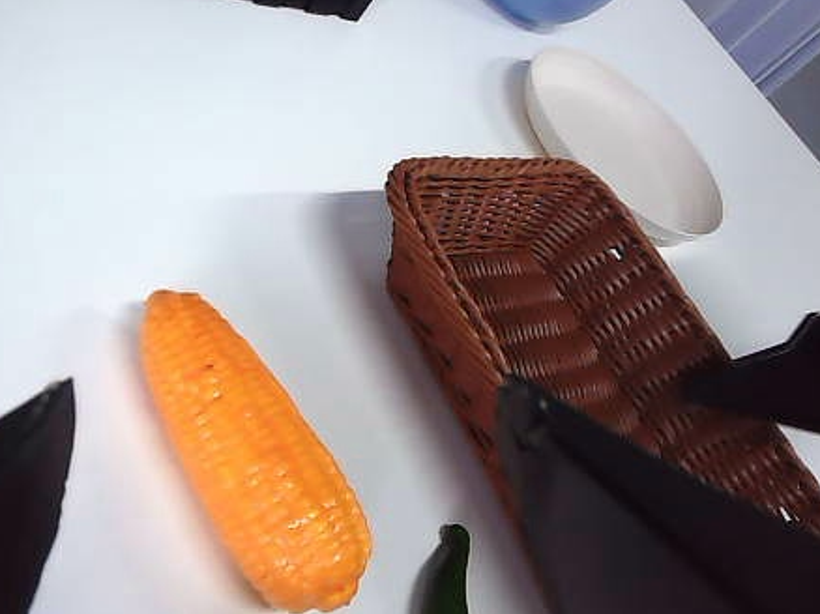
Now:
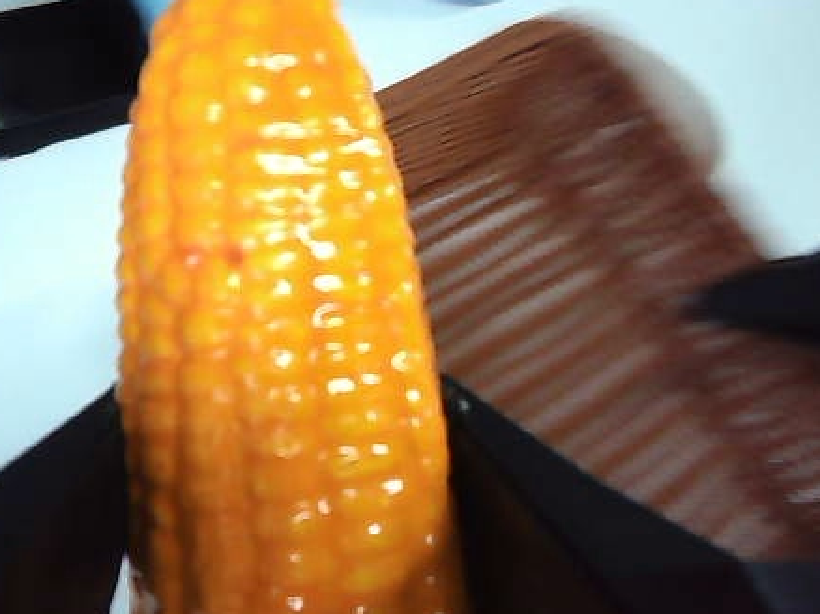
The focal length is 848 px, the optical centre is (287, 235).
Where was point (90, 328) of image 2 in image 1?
[205, 163]
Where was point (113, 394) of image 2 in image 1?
on the gripper
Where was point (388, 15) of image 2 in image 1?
[466, 12]
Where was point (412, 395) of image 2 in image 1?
moved
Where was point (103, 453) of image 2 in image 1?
on the gripper
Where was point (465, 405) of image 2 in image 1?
on the gripper
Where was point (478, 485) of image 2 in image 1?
on the gripper
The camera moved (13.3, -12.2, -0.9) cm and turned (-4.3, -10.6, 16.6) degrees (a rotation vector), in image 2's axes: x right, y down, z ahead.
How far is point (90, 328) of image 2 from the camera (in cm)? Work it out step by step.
Same point in image 1: (205, 163)
Lens distortion: small
With the camera's turn undone = (205, 163) rotated by (4.3, 10.6, -16.6) degrees = (334, 103)
Parallax in x = 334 - 90 = 244 px
Pixels from centre = 334 - 287 = 47 px
Depth = (focal length × move right - pixels from centre × move ahead) / parallax = (848 × 13.3 - 47 × (-0.9)) / 244 = (11278.4 - (-42.3)) / 244 = 11320.7 / 244 = 46.4 cm
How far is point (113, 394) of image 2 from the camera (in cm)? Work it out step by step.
Same point in image 1: it moves with the camera, so can't triangulate
Depth ≈ 12.3 cm
